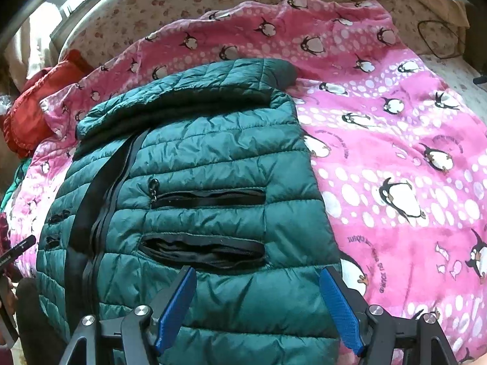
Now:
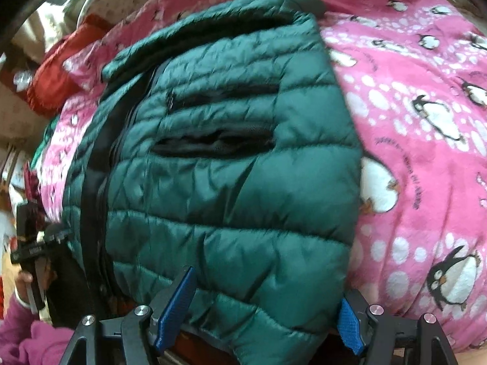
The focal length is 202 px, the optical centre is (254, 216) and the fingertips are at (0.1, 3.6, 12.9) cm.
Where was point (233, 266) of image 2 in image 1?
[242, 361]
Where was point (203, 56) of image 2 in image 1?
[183, 137]
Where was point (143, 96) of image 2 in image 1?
[122, 173]
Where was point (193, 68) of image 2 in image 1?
[174, 153]
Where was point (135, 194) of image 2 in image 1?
[129, 292]
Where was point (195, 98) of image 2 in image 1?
[181, 196]
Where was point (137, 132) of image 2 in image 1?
[122, 222]
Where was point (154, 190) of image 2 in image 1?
[151, 291]
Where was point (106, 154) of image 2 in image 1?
[87, 235]
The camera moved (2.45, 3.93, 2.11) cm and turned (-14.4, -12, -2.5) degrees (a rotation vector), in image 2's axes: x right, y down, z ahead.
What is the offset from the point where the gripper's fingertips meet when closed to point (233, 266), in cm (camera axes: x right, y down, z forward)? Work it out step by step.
Same point in image 1: (242, 361)
Lens distortion: too large to triangulate
Depth by eye ≈ 10.8 cm
Right of the camera = (x − centre x) × depth ÷ focal length = (233 − 254) × 10.8 ÷ 202 = -1.1 cm
Down from the camera = (y − centre y) × depth ÷ focal length = (266 − 216) × 10.8 ÷ 202 = 2.7 cm
Offset = (right, down, depth) − fingertips = (-1.1, 2.7, 10.8) − (0.1, 3.6, 12.9) = (-1.2, -0.9, -2.1) cm
Would the fingertips close on that exact spot? maybe
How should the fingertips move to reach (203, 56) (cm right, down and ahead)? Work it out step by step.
Same point in image 1: (183, 137)
Lens distortion: too large to triangulate
Depth by eye ≈ 17.2 cm
Right of the camera ≈ -5.9 cm
Down from the camera ≈ -18.4 cm
Offset = (right, down, depth) − fingertips = (-5.9, -18.4, 17.2) − (0.1, 3.6, 12.9) = (-6.0, -22.0, 4.3) cm
Would the fingertips close on that exact spot? no
